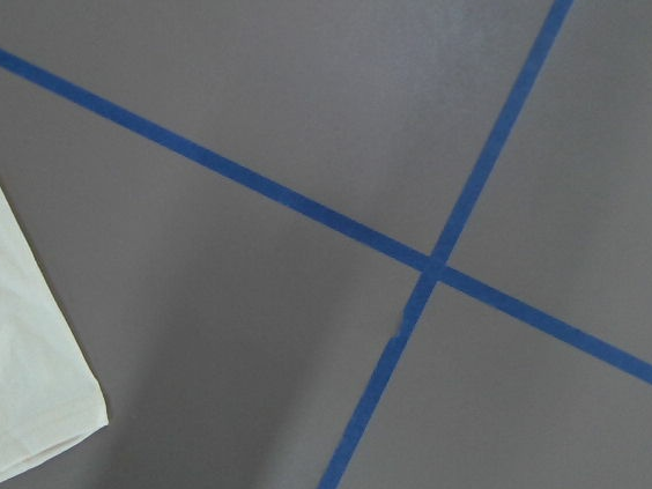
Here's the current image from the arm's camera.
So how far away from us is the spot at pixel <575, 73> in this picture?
310 millimetres
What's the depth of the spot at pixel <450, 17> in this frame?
313 millimetres
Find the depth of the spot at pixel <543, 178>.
307 millimetres
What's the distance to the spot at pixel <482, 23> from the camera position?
313 millimetres
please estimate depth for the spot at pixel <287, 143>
310 millimetres
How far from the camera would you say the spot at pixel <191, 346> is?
304 millimetres
